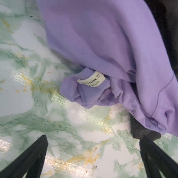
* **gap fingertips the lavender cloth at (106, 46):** 4 inches
